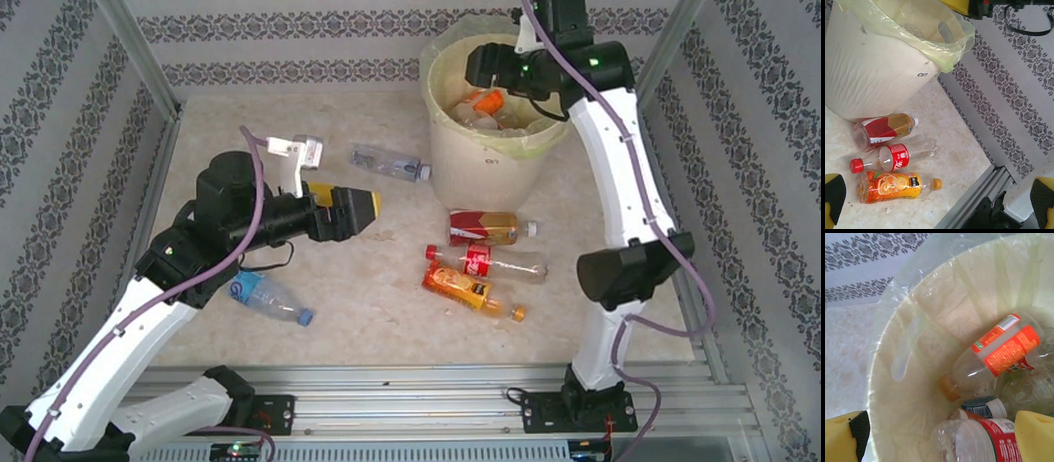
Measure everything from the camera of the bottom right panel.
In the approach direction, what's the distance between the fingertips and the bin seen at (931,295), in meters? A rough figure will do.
0.15
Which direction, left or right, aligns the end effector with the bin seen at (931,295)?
left
